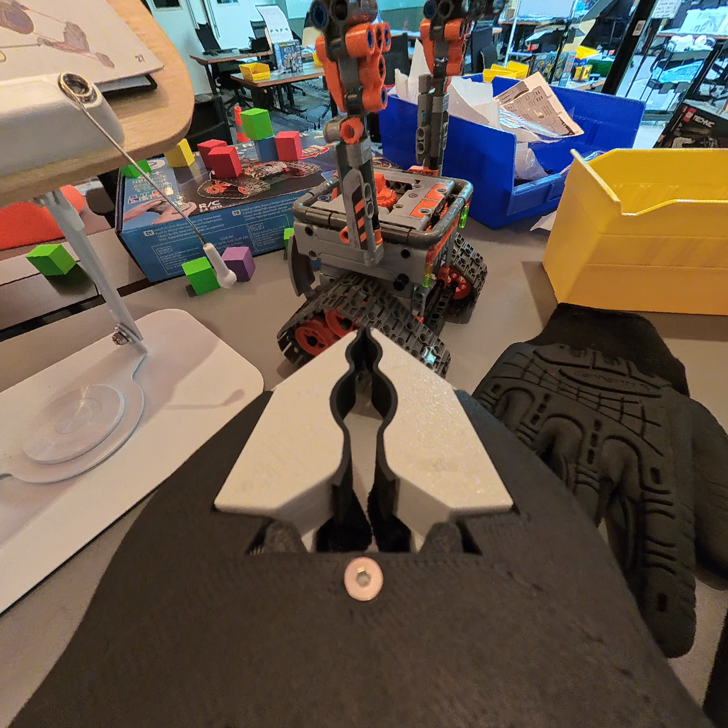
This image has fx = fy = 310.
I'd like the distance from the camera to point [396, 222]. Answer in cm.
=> 17.2
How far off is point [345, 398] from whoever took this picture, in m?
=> 0.103
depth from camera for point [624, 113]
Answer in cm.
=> 37.9
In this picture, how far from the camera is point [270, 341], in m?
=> 0.279
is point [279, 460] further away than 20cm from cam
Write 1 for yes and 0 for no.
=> 0
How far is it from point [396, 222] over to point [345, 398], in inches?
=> 4.6
